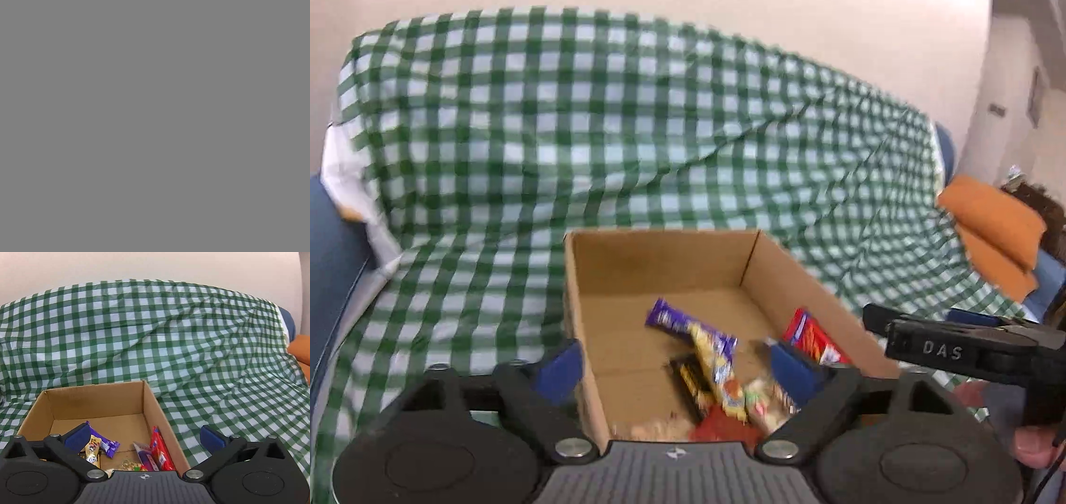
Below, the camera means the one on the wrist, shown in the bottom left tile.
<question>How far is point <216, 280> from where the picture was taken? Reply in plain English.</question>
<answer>In camera coordinates, point <216, 280> has a depth of 0.778 m.</answer>
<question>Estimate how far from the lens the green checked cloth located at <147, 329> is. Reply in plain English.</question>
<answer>The green checked cloth located at <147, 329> has a depth from the camera of 0.625 m.</answer>
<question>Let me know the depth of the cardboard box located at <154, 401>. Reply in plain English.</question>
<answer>From where the picture was taken, the cardboard box located at <154, 401> is about 0.348 m away.</answer>
